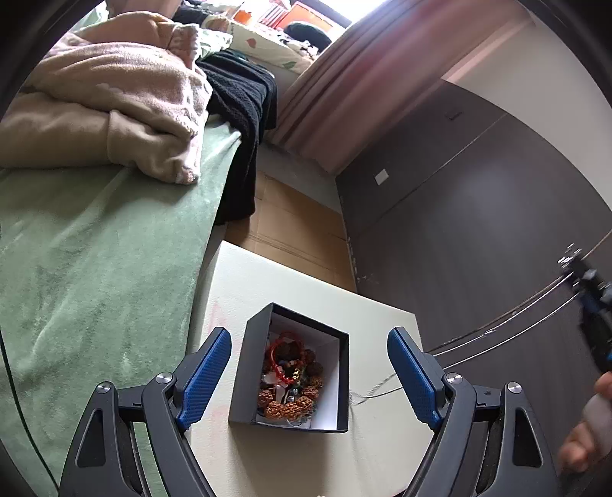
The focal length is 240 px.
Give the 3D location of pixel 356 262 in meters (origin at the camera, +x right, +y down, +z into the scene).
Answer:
(0.256, -0.017, 1.227)

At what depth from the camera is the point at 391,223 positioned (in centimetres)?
110.3

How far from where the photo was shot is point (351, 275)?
1.197m

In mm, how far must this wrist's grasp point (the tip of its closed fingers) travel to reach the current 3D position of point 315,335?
127

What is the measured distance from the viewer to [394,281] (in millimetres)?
979

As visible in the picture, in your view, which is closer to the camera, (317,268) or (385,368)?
(385,368)

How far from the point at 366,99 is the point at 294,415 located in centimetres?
155.3

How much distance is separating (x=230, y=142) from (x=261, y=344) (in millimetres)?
408

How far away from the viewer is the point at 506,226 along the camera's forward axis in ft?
1.979

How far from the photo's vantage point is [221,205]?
71.6 centimetres

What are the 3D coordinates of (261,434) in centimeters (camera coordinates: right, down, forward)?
(-4.6, 16.7, 18.7)

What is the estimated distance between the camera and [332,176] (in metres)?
1.678

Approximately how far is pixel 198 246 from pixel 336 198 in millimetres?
1399

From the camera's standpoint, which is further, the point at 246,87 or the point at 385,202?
the point at 385,202

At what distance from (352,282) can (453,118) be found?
1069 millimetres

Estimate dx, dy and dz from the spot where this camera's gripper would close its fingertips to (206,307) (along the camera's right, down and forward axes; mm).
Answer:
(-106, 9, 97)

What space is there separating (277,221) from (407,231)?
60.5 centimetres

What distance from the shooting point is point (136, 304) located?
7.11 inches

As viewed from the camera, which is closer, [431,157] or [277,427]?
[277,427]

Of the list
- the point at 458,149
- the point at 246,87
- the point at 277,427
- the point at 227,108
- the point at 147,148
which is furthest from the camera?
the point at 458,149

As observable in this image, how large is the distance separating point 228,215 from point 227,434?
2.499ft

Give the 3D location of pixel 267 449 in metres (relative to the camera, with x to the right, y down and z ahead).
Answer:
(-0.041, 0.183, 0.180)

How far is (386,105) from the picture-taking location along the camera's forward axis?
116.3cm

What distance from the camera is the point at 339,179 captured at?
1.643m

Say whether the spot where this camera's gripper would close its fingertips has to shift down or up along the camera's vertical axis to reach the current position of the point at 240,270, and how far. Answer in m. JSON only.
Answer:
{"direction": "up", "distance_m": 0.029}

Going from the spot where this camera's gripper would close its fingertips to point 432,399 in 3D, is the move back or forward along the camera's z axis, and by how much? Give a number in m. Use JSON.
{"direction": "back", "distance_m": 0.066}

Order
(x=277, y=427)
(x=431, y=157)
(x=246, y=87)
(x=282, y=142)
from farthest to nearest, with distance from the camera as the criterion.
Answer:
(x=282, y=142)
(x=431, y=157)
(x=246, y=87)
(x=277, y=427)
